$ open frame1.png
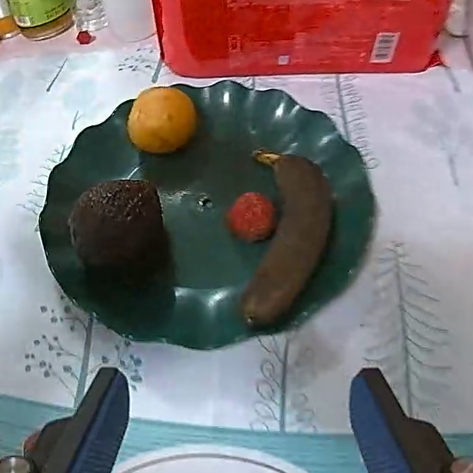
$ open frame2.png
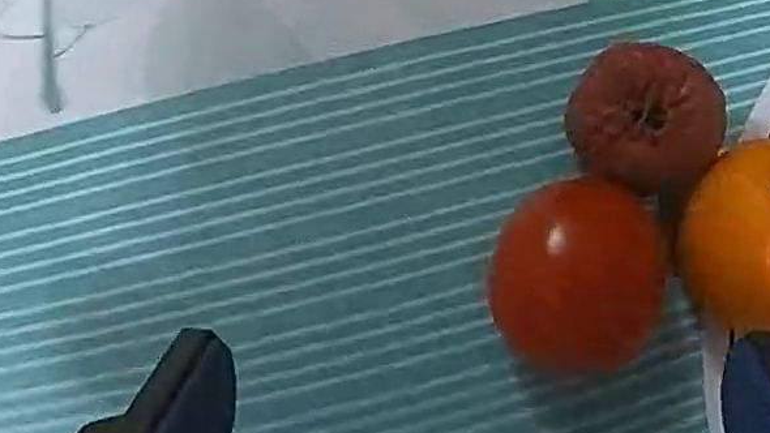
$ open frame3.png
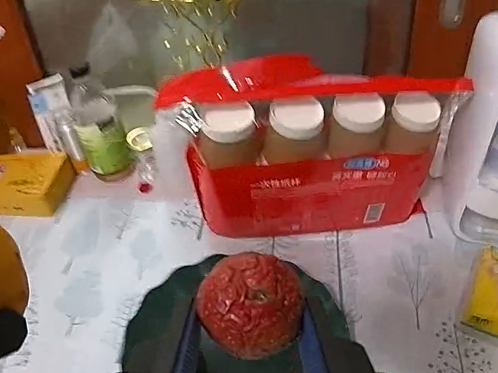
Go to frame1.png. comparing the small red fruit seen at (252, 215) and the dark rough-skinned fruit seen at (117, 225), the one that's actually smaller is the small red fruit.
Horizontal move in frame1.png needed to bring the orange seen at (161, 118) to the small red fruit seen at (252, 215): right.
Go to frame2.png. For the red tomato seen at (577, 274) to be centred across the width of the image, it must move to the left.
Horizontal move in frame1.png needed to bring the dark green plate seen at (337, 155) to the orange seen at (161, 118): left.
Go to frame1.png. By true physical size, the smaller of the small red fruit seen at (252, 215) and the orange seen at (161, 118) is the small red fruit.
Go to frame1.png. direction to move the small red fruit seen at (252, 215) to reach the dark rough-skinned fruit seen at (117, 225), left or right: left
